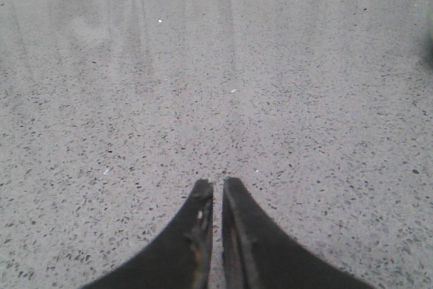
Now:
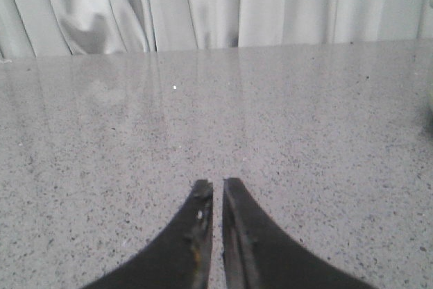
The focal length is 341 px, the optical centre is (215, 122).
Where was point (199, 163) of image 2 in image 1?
[186, 95]
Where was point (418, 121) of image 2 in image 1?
[415, 51]
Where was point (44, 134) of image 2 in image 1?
[20, 68]
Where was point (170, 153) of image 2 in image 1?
[155, 85]
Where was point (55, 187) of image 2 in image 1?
[33, 119]
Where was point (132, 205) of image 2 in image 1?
[115, 136]
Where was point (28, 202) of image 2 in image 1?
[4, 134]
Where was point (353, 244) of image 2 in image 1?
[344, 168]
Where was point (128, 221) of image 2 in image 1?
[110, 151]
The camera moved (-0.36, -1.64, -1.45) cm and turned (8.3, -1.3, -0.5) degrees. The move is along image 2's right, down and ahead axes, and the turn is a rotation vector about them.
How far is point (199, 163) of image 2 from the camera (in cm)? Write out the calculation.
Same point in image 1: (186, 95)
Lens distortion: small
Corrected for the turn = (186, 95) rotated by (-8.3, 1.3, 0.5) degrees = (194, 144)
Shift in y = 144 − 163 = -19 px
Pixels from centre = 144 − 122 = 22 px
Depth = (focal length × move down − pixels from centre × move ahead) / shift = (341 × (-1.64) − 22 × (-1.45)) / (-19) = (-559.24 − (-31.9)) / (-19) = -527.34 / (-19) = 27.8 cm
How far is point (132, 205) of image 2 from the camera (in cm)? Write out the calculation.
Same point in image 1: (115, 136)
Lens distortion: small
Corrected for the turn = (115, 136) rotated by (-8.3, 1.3, 0.5) degrees = (121, 185)
Shift in y = 185 − 205 = -20 px
Pixels from centre = 185 − 122 = 63 px
Depth = (focal length × move down − pixels from centre × move ahead) / shift = (341 × (-1.64) − 63 × (-1.45)) / (-20) = (-559.24 − (-91.35)) / (-20) = -467.89 / (-20) = 23.4 cm
